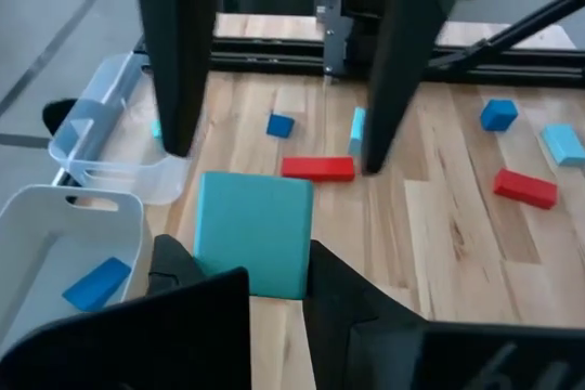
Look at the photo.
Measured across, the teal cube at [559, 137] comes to 3.9 centimeters.
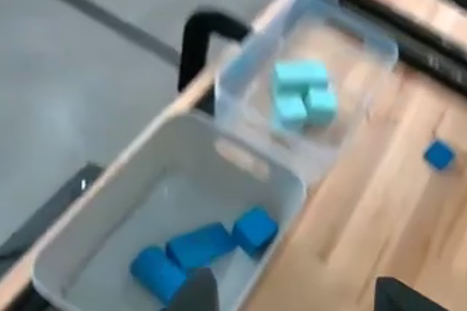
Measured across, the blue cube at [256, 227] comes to 3.8 centimeters.
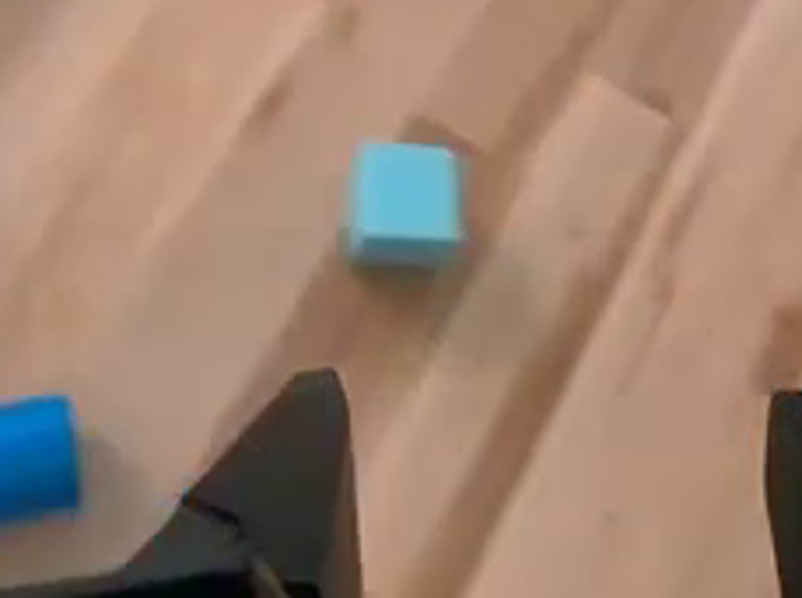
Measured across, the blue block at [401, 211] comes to 3.3 centimeters.
